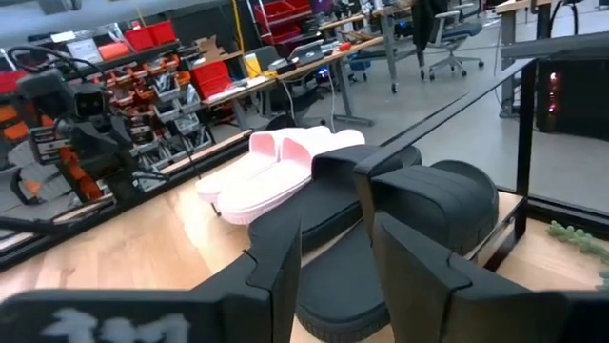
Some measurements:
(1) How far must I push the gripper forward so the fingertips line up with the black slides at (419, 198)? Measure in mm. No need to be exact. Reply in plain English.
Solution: 139 millimetres ahead.
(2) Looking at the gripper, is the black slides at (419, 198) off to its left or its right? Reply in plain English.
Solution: Pretty sure it's right.
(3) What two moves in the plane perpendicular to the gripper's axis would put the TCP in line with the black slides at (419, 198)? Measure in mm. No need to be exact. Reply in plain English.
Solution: It's 84 millimetres right and 55 millimetres down.
